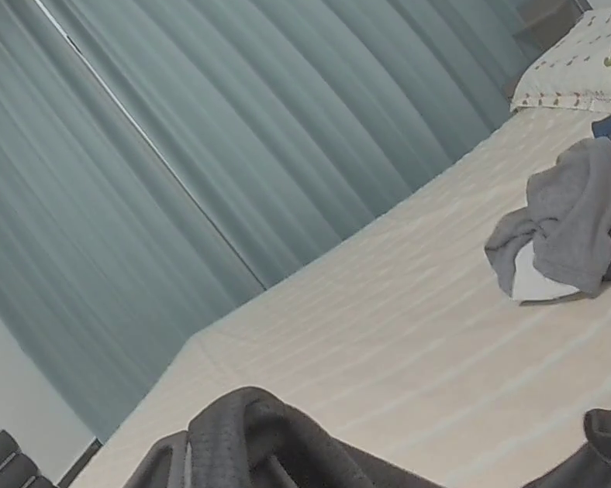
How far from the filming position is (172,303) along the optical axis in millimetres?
1942

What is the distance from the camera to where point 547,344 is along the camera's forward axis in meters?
0.439

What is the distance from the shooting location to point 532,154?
3.045ft

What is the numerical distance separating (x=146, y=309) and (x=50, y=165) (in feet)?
3.060

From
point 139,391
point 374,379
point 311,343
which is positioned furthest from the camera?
point 139,391

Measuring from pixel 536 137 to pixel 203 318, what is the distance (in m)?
1.597

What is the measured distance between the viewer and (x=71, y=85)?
1664mm

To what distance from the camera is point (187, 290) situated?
1.913m

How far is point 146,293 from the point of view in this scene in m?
1.941

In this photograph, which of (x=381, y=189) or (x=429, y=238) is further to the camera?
(x=381, y=189)

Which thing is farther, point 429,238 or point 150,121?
point 150,121

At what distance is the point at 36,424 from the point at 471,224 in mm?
2546

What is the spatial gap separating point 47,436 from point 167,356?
1.026 m

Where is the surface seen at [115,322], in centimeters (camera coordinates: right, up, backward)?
(-102.3, -44.6, -201.1)

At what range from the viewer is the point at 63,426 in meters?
2.147

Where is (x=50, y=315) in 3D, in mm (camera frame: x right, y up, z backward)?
(-1493, -451, -2049)

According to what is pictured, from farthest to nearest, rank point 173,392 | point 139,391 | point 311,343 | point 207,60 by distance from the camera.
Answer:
point 139,391, point 207,60, point 173,392, point 311,343

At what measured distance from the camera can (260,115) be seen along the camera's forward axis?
1665 mm

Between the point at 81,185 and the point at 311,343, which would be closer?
the point at 311,343

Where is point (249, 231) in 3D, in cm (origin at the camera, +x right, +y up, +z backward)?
(-25.0, 5.7, -180.8)

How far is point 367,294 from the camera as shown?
910 mm

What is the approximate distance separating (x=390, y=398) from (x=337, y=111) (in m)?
1.327

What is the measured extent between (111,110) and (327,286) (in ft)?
4.425
